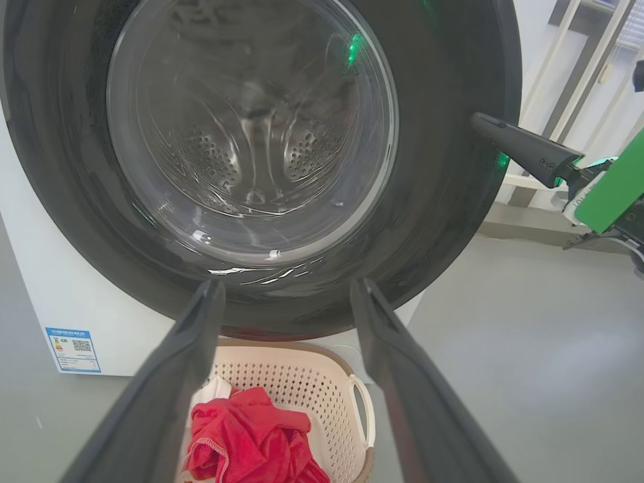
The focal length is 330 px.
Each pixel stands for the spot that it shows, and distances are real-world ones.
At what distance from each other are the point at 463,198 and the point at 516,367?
624 mm

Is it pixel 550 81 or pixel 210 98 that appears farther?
pixel 550 81

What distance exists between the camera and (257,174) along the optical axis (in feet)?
1.347

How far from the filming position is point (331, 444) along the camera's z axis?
504mm

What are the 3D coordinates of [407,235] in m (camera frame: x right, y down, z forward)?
(0.097, -0.006, 0.382)

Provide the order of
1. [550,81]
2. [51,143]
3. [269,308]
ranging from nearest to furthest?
1. [51,143]
2. [269,308]
3. [550,81]

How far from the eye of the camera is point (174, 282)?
394 millimetres

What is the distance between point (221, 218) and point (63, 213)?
17.8 centimetres

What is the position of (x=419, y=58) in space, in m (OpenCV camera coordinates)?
(0.090, -0.168, 0.302)

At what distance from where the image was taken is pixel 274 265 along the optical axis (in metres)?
0.422

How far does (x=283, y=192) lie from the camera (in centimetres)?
42.4

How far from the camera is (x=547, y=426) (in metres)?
0.665

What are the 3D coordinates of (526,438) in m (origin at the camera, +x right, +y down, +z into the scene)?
(0.380, 0.366, 0.634)

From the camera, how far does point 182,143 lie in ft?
1.228

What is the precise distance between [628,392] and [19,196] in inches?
47.95

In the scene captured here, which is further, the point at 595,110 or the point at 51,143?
the point at 595,110

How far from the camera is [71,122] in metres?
0.290

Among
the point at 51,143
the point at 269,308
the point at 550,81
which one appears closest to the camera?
the point at 51,143

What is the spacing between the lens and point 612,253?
143.5 centimetres

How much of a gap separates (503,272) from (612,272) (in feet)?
1.692

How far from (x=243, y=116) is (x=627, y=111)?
170.0cm

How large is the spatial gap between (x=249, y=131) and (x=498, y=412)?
696 mm

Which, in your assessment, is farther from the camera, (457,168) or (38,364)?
(38,364)
